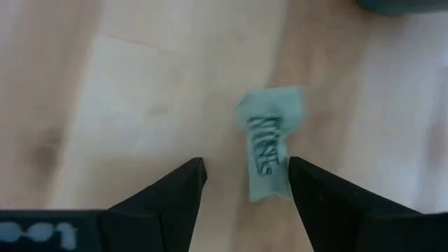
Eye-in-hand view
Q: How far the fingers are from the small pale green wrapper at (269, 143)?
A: roughly 1.7 cm
